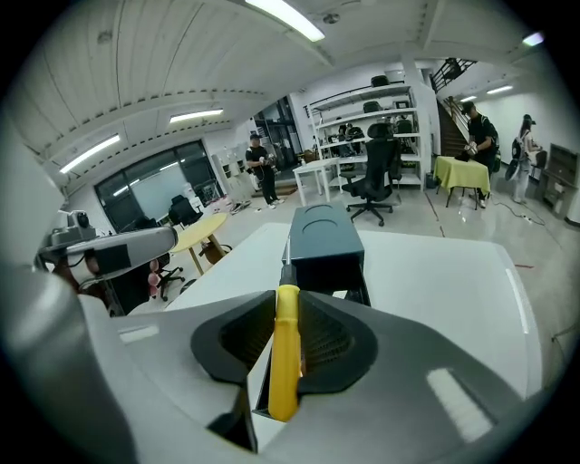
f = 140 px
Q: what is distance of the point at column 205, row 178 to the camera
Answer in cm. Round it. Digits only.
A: 422
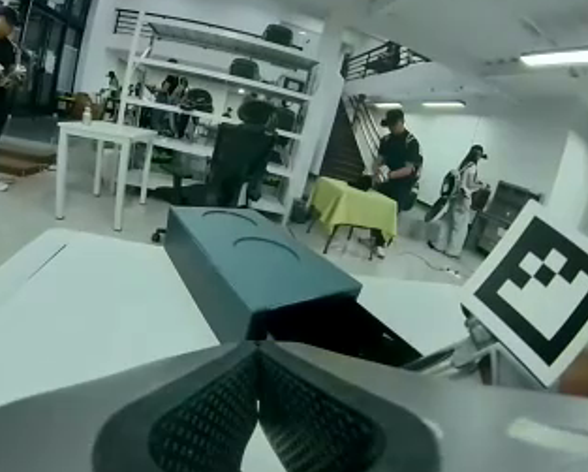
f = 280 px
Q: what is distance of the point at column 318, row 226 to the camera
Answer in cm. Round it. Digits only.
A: 353
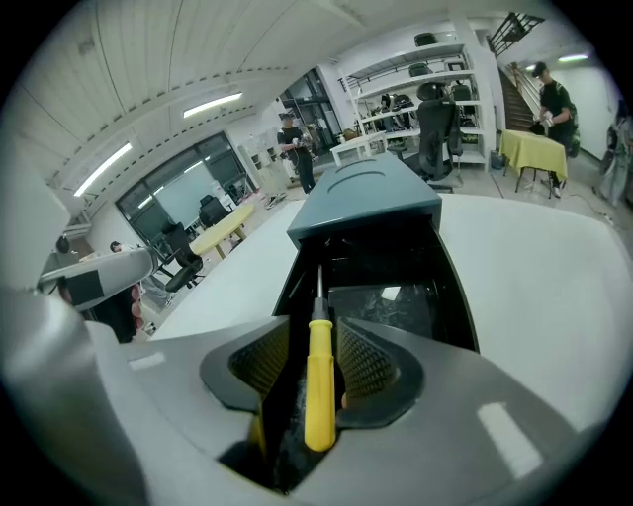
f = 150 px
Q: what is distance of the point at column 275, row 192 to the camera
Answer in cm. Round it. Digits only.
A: 442
